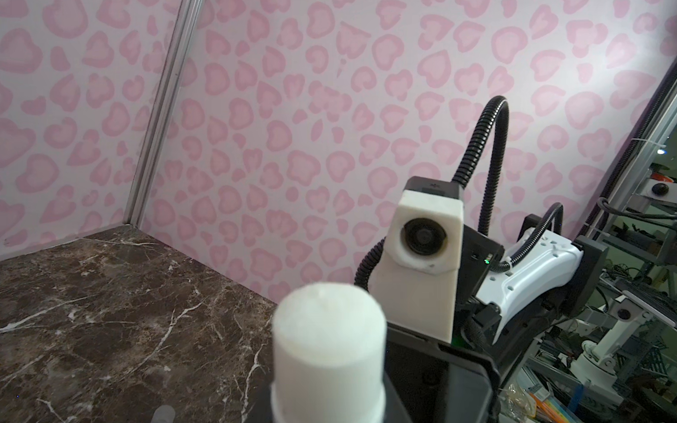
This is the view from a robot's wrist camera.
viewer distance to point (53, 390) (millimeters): 357
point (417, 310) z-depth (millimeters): 169
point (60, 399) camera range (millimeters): 351
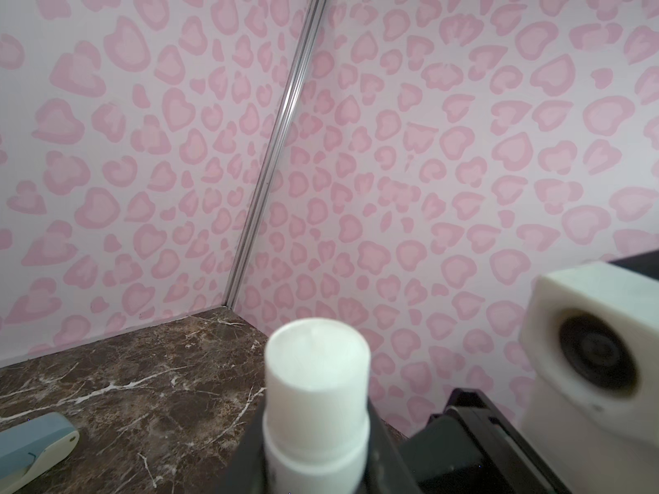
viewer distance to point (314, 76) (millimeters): 787
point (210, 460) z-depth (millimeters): 81
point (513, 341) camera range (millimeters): 615
